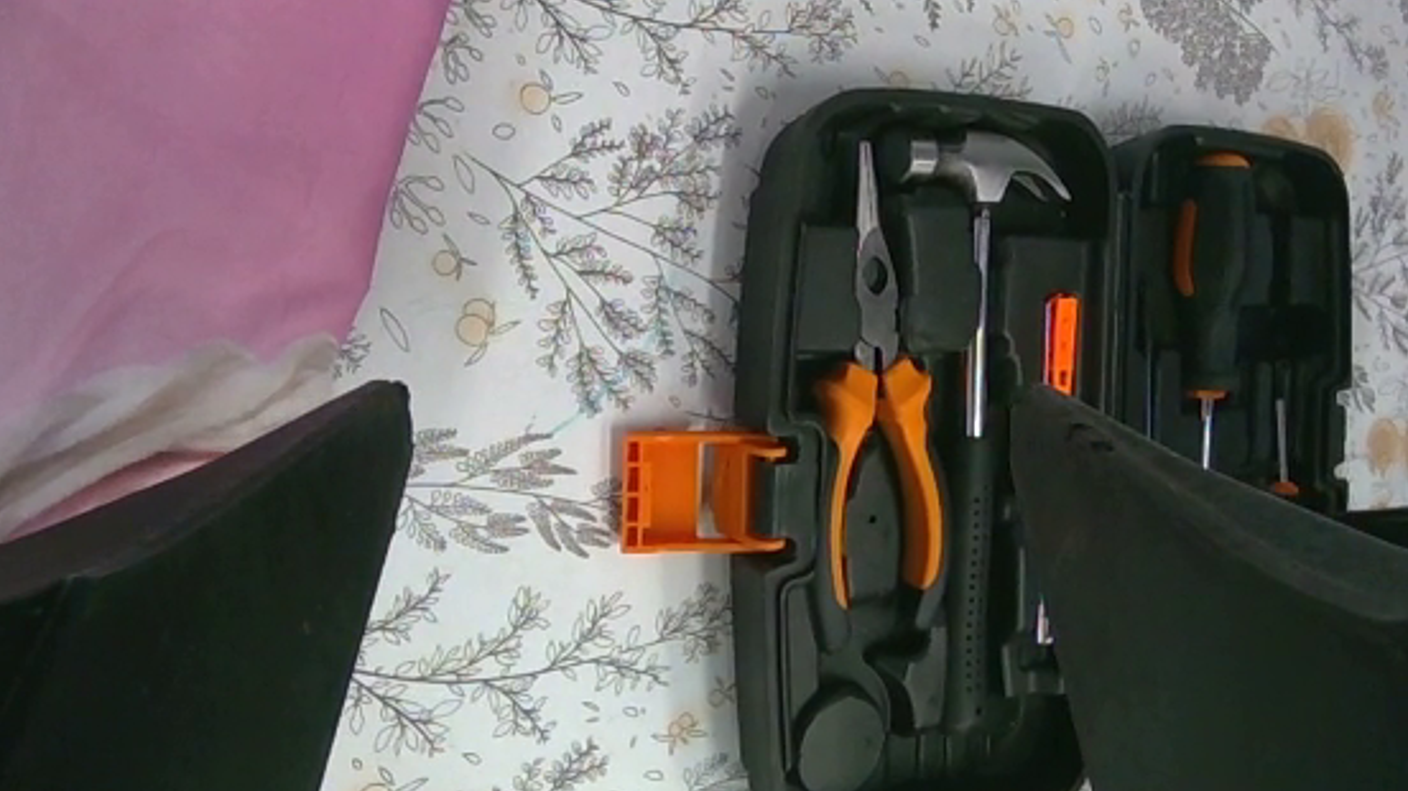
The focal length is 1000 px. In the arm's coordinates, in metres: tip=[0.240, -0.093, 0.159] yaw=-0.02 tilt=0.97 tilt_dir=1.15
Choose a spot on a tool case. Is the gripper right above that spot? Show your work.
Tool case: pixel (909, 733)
Spot straight below the gripper: (452, 341)
Offset right in the image: about 0.153 m
Offset up in the image: about -0.141 m
Image right, in the arm's axes = (cos(yaw), sin(yaw)) = (cos(-0.02), sin(-0.02)) = (1.000, -0.020)
Image up, in the arm's axes = (-sin(yaw), cos(yaw)) = (0.020, 1.000)
Move = offset right * image right + offset up * image up = 0.153 * (1.000, -0.020) + (-0.141) * (0.020, 1.000) = (0.150, -0.144) m
New position = tip + move = (0.240, -0.093) + (0.150, -0.144) = (0.390, -0.237) m
Length of the move = sqrt(0.150^2 + (-0.144)^2) = 0.208 m
Lined up (within 0.02 m)? 0.208 >= 0.02, so no
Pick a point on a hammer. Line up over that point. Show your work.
Hammer: pixel (975, 164)
Spot straight below the gripper: (452, 341)
Offset right in the image: about 0.172 m
Offset up in the image: about 0.056 m
Image right, in the arm's axes = (cos(yaw), sin(yaw)) = (cos(-0.02), sin(-0.02)) = (1.000, -0.020)
Image up, in the arm's axes = (-sin(yaw), cos(yaw)) = (0.020, 1.000)
Move = offset right * image right + offset up * image up = 0.172 * (1.000, -0.020) + 0.056 * (0.020, 1.000) = (0.173, 0.053) m
New position = tip + move = (0.240, -0.093) + (0.173, 0.053) = (0.413, -0.040) m
Length of the move = sqrt(0.173^2 + 0.053^2) = 0.181 m
Already lined up (within 0.02 m)? 0.181 >= 0.02, so no
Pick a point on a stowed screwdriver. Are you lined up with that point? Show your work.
Stowed screwdriver: pixel (1215, 215)
Spot straight below the gripper: (452, 341)
Offset right in the image: about 0.289 m
Offset up in the image: about 0.042 m
Image right, in the arm's axes = (cos(yaw), sin(yaw)) = (cos(-0.02), sin(-0.02)) = (1.000, -0.020)
Image up, in the arm's axes = (-sin(yaw), cos(yaw)) = (0.020, 1.000)
Move = offset right * image right + offset up * image up = 0.289 * (1.000, -0.020) + 0.042 * (0.020, 1.000) = (0.290, 0.036) m
New position = tip + move = (0.240, -0.093) + (0.290, 0.036) = (0.530, -0.057) m
Length of the move = sqrt(0.290^2 + 0.036^2) = 0.292 m
Lined up (within 0.02 m)? 0.292 >= 0.02, so no
